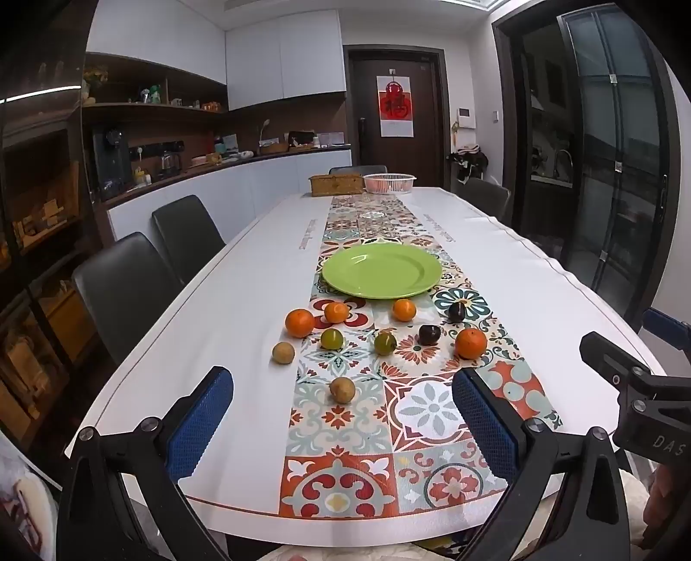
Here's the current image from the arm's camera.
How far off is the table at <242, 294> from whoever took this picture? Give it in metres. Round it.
0.48 m
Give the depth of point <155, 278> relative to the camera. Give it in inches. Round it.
31 in
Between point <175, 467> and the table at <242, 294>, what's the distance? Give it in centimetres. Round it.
45 cm
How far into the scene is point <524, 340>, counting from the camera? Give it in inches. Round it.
12 in
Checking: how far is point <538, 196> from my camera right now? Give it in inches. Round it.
69 in
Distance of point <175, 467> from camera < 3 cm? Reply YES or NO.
NO
